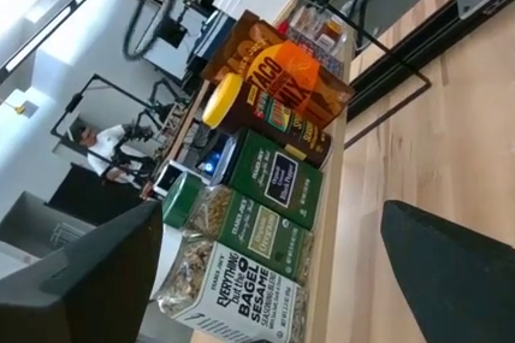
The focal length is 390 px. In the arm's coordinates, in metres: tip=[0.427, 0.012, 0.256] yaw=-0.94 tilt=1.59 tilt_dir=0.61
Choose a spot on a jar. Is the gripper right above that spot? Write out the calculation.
Jar: at (241, 107)
Spot straight below the gripper: below the picture
Gap right in the picture: about -0.015 m
Gap up in the picture: about 0.209 m
Picture right, in the arm's axes = (cos(yaw), sin(yaw)) = (cos(-0.94), sin(-0.94)) = (0.590, -0.808)
Picture up, in the arm's axes = (-sin(yaw), cos(yaw)) = (0.808, 0.590)
Move = gap right * picture right + gap up * picture up = -0.015 * (0.590, -0.808) + 0.209 * (0.808, 0.590) = (0.160, 0.135) m
New position = tip + move = (0.427, 0.012) + (0.160, 0.135) = (0.587, 0.147) m
Length of the move = sqrt(0.160^2 + 0.135^2) = 0.209 m
Lined up (within 0.02 m)? 0.209 >= 0.02, so no
